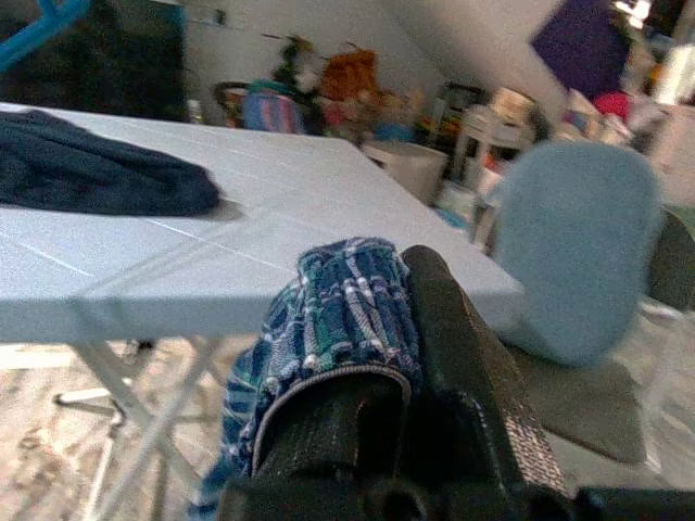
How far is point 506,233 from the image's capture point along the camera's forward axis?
93.8 centimetres

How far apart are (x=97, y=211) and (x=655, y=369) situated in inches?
39.43

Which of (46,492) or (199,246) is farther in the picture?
(46,492)

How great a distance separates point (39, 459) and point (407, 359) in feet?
3.941

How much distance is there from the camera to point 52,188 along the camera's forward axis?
461 mm

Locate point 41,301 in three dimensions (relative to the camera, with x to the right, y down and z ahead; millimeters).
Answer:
(-216, 32, 311)

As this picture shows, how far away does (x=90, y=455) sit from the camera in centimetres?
98.1

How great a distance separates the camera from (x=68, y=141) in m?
0.504

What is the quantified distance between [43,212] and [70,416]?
2.769 ft

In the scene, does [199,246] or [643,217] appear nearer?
[199,246]

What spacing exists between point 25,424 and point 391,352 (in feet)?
4.220

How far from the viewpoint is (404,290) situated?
0.243 ft

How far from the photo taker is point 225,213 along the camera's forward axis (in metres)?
0.505

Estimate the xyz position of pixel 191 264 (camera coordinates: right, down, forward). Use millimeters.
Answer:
(-136, 7, 385)

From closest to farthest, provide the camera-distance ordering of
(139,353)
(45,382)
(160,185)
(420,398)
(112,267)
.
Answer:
1. (420,398)
2. (112,267)
3. (160,185)
4. (139,353)
5. (45,382)

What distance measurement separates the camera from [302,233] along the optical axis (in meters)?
0.482

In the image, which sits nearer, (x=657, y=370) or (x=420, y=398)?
(x=420, y=398)

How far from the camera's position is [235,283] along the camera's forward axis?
364mm

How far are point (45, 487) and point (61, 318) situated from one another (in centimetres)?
84.0

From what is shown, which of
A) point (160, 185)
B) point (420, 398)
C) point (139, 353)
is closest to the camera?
point (420, 398)

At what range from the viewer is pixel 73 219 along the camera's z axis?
0.433 m

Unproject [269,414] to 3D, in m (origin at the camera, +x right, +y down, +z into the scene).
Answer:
(-0.011, 0.022, 0.060)
